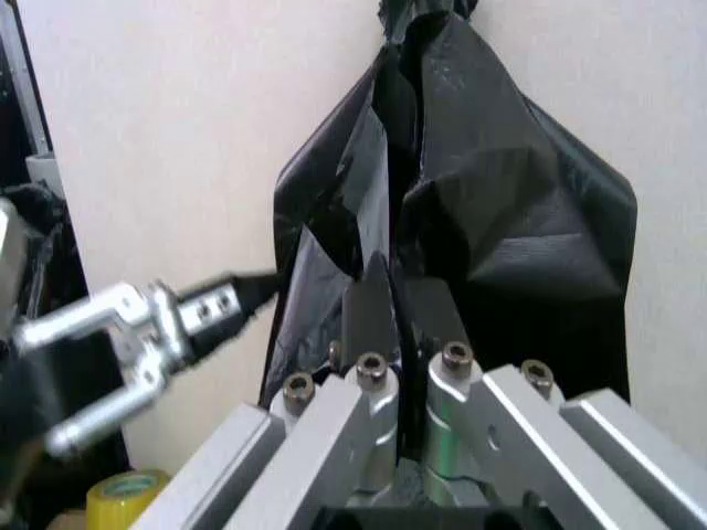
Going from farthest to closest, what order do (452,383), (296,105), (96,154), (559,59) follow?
1. (96,154)
2. (296,105)
3. (559,59)
4. (452,383)

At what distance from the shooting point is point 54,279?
689 mm

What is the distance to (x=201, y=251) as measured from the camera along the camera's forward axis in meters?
0.492

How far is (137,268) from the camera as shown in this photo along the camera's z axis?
558 mm

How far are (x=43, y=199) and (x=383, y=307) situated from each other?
103.9cm

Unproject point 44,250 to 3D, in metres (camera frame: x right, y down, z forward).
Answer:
(-0.607, -0.025, 0.709)

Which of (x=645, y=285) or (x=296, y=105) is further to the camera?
(x=296, y=105)

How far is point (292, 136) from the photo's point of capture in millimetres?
392

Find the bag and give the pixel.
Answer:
(486, 221)

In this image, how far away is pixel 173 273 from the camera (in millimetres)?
526

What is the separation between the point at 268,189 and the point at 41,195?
0.757 meters

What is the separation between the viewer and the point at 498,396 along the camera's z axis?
7.1 cm

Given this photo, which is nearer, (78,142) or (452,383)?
(452,383)

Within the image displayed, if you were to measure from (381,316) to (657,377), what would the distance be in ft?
1.057

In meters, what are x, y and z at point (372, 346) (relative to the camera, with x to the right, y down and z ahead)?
(0.006, 0.016, 0.095)

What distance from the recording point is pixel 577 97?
279 millimetres

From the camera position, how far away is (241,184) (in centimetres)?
43.7

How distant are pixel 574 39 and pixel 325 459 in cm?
31.4
